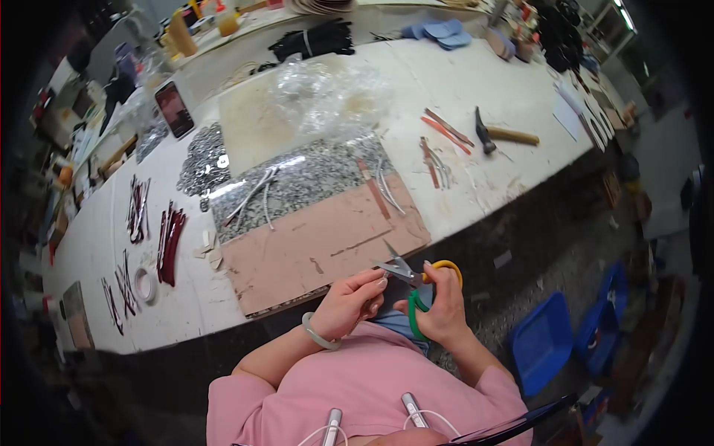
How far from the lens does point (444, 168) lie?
471 mm

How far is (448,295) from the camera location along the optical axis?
30.1 centimetres

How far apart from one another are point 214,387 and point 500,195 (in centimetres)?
67.5

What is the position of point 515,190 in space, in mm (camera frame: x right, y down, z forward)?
(393, -79, 469)

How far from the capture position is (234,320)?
14.93 inches

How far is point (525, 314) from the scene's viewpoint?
110.2cm

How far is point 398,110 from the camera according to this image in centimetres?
49.5

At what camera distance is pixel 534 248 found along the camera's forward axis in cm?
114.5

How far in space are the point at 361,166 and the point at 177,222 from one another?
441mm

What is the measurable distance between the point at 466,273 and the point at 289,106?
43.70 inches

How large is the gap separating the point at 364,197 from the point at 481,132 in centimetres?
35.0

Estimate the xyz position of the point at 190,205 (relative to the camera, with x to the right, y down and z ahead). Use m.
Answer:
(-0.386, -0.038, 0.428)

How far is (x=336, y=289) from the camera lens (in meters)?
0.298

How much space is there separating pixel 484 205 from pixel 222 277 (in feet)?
1.921

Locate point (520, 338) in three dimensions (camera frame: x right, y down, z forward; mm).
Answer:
(896, 639, 910)

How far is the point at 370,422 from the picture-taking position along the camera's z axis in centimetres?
16.6

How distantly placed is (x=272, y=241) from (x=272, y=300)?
0.357 feet

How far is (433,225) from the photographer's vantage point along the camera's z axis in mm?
444
